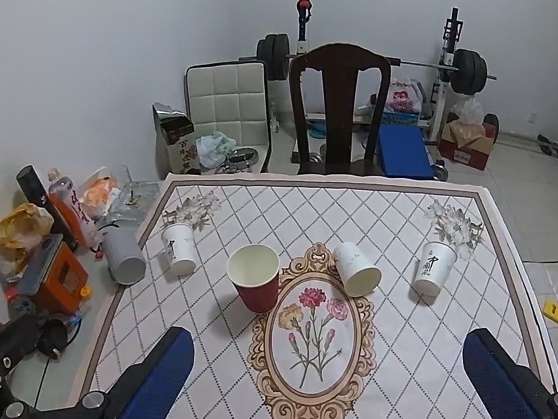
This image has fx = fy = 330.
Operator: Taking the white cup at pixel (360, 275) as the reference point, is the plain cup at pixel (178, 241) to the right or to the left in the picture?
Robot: left
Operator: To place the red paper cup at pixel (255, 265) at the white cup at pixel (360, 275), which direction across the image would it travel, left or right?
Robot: right
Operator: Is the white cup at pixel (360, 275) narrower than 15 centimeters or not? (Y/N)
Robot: Y
